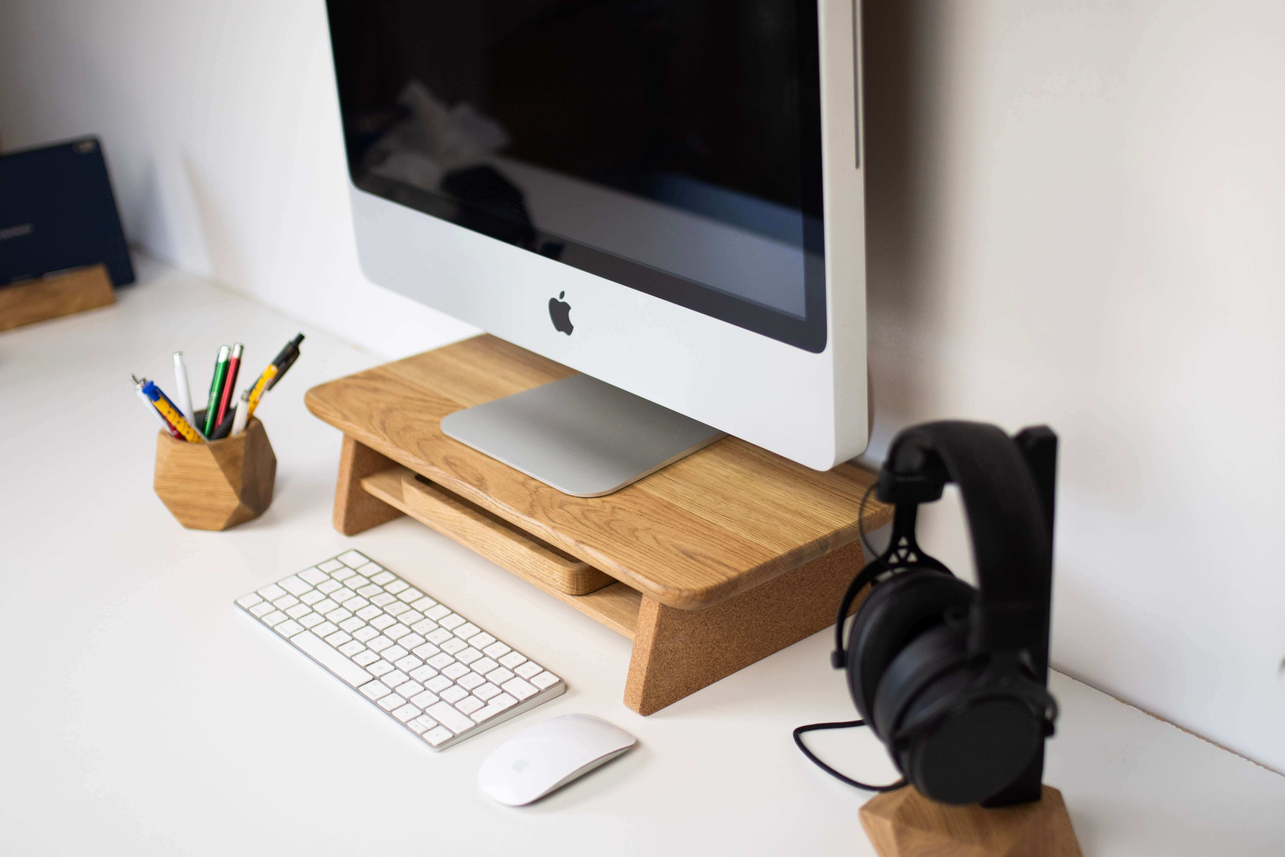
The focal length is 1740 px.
the white mouse @ (x=550, y=757) distance from lens = 110.0 centimetres.
the padded headband distance from lens = 86.3 centimetres.
the black headphones distance from lens = 90.2 centimetres.
